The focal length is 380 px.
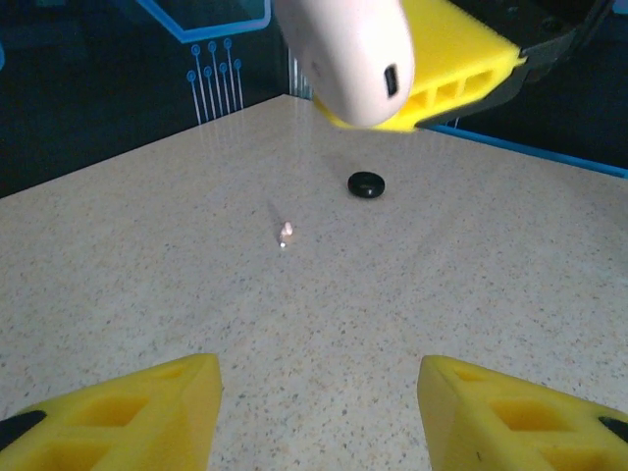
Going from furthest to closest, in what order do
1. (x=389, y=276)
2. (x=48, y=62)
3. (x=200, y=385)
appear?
1. (x=48, y=62)
2. (x=389, y=276)
3. (x=200, y=385)

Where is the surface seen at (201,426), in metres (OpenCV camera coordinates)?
(-0.023, 0.039, 0.077)

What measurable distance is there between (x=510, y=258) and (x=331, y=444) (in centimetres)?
27.5

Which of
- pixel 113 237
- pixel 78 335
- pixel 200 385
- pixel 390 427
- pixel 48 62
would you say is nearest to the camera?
pixel 200 385

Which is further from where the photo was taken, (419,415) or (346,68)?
(419,415)

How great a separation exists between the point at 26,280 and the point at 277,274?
0.246m

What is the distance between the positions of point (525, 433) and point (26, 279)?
0.445m

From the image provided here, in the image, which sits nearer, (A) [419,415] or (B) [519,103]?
(A) [419,415]

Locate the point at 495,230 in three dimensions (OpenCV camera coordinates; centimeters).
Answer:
(21.2, -0.6, 44.6)

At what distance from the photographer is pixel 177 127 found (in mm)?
671

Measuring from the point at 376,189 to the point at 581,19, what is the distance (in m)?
0.375

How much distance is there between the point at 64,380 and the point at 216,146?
42.7 centimetres

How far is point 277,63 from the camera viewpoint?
0.816m

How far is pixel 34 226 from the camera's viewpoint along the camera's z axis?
44.3 centimetres

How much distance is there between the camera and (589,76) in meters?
0.570

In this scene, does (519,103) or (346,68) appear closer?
(346,68)

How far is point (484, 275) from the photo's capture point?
383mm

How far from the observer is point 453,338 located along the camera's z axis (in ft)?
1.048

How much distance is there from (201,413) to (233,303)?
27.8 centimetres

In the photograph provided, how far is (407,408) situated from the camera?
269 millimetres

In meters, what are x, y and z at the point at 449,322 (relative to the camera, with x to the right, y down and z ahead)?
(0.119, 0.076, 0.333)

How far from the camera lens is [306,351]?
308mm

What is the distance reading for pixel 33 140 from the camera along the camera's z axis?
1.642 ft
